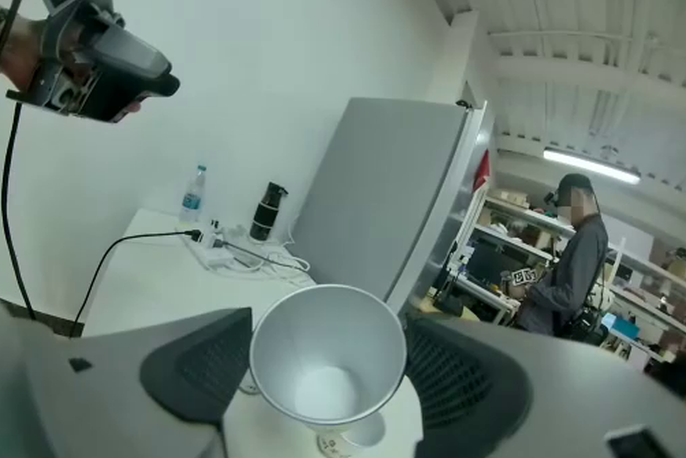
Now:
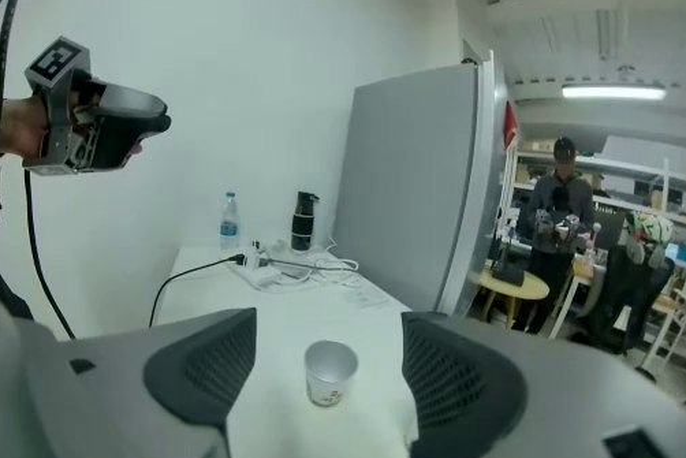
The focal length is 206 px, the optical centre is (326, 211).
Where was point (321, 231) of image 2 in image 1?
[282, 226]
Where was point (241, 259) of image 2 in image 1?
[197, 235]
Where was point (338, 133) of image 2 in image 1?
[322, 135]
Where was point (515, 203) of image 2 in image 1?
[472, 242]
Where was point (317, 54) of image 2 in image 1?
[324, 54]
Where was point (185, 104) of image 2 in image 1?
[181, 66]
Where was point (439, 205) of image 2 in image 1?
[398, 228]
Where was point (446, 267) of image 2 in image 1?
[391, 286]
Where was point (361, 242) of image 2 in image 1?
[318, 245]
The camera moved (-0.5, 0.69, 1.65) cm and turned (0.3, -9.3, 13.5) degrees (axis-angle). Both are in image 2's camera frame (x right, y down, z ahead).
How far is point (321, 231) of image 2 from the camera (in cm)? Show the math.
Same point in image 1: (282, 226)
Lens distortion: small
Without the rotation = (282, 226) rotated by (-0.3, 9.3, -13.5) degrees = (320, 233)
Parallax in y = 233 - 231 = 2 px, too small to triangulate
Depth ≈ 99.6 cm
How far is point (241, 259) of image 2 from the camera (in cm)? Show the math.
Same point in image 1: (197, 235)
Lens distortion: too large to triangulate
Depth ≈ 59.9 cm
